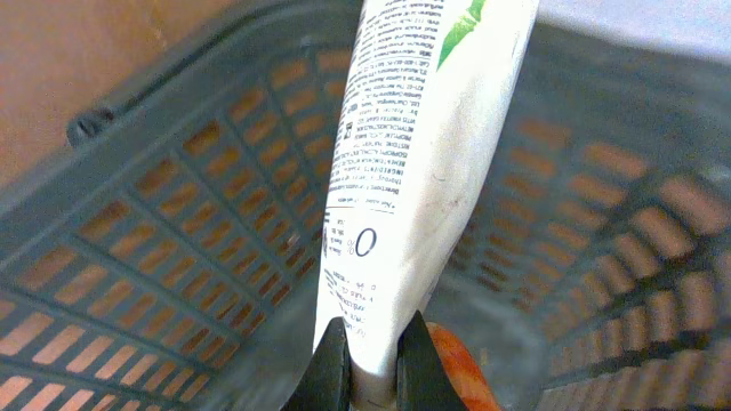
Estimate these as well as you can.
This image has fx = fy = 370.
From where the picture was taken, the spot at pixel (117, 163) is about 7.9 inches away.
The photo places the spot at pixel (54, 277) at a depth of 7.9 inches.
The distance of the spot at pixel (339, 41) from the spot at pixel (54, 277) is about 8.6 inches.
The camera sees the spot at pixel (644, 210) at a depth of 6.9 inches.
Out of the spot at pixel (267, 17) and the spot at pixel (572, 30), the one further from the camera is the spot at pixel (267, 17).
